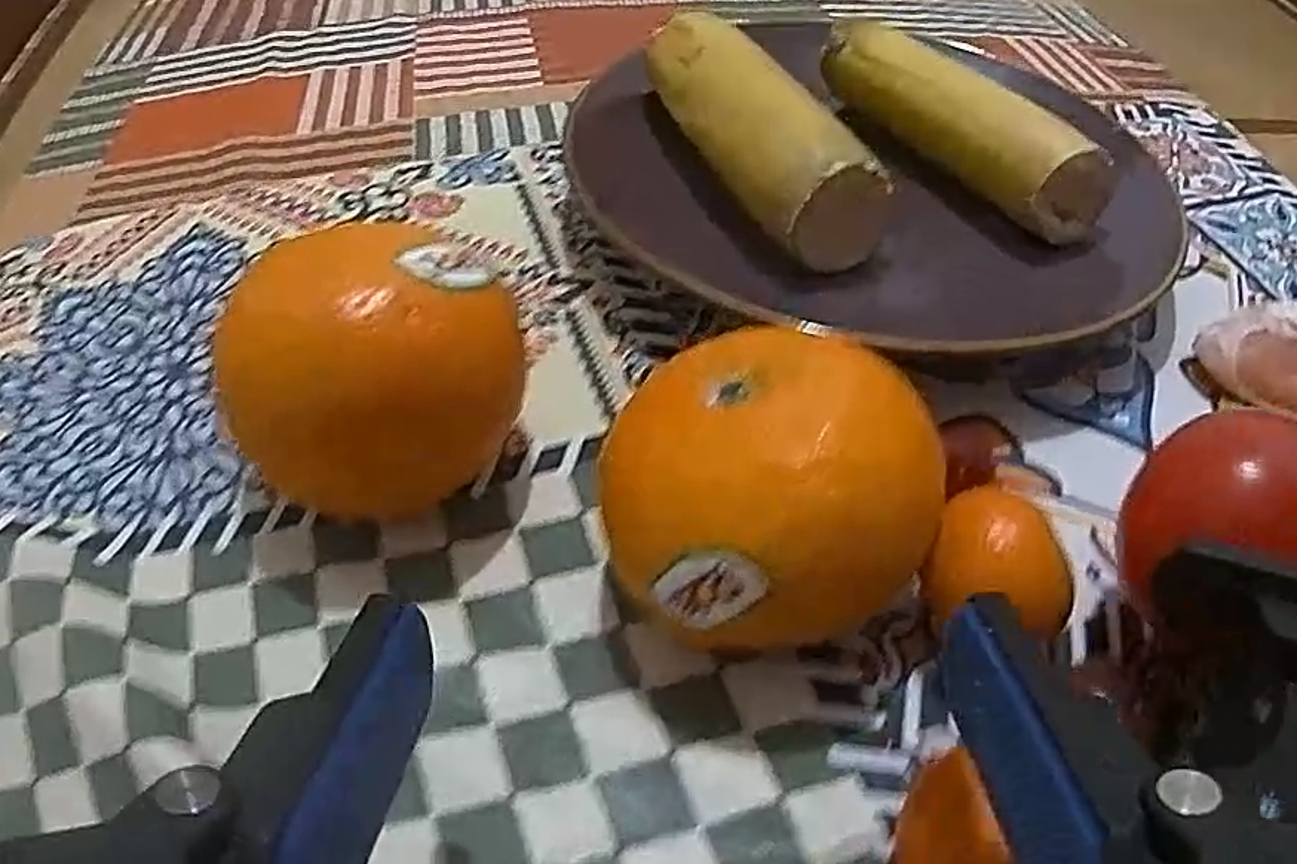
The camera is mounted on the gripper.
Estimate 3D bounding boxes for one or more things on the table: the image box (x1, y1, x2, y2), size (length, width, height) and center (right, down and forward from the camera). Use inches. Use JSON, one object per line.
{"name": "orange fruit", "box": [598, 327, 944, 649], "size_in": [2.2, 1.9, 2.0], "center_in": [0.8, 0.7, 6.5]}
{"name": "orange fruit", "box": [214, 223, 528, 521], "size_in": [2.3, 1.6, 2.2], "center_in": [-2.1, -0.2, 7.1]}

